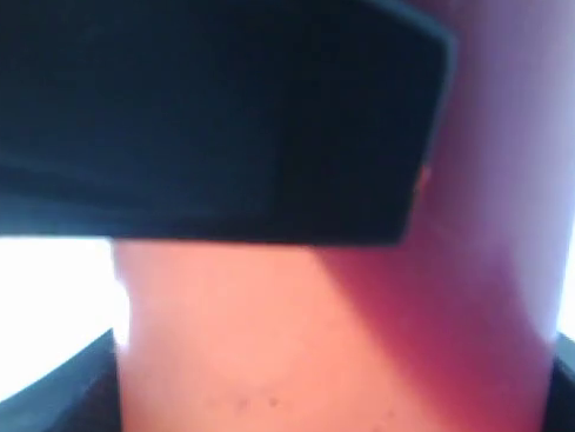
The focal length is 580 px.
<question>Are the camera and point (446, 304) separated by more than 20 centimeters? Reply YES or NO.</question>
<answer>NO</answer>
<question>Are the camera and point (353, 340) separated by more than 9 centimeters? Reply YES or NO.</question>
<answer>NO</answer>
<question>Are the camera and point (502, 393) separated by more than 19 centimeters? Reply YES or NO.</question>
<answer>NO</answer>
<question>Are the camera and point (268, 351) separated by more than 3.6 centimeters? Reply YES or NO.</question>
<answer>YES</answer>
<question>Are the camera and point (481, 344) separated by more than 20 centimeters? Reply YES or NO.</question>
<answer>NO</answer>
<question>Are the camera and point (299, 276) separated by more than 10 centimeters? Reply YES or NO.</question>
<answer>NO</answer>
